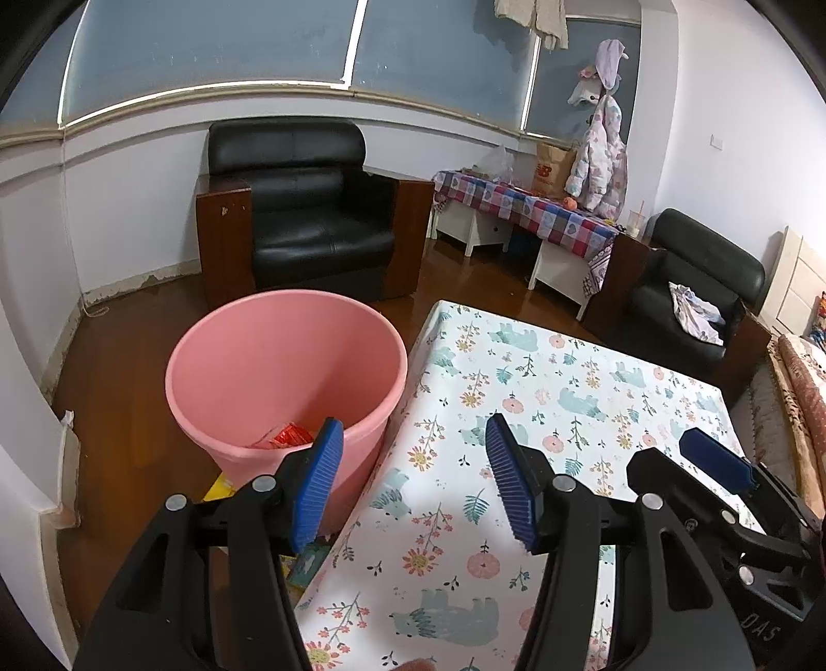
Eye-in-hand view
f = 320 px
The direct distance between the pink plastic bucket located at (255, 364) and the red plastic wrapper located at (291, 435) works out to 10.8 centimeters.
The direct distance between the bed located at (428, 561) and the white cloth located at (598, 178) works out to 192.2 centimeters.
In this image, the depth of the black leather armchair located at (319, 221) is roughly 117.0 centimeters.
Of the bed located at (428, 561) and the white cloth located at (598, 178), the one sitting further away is the white cloth.
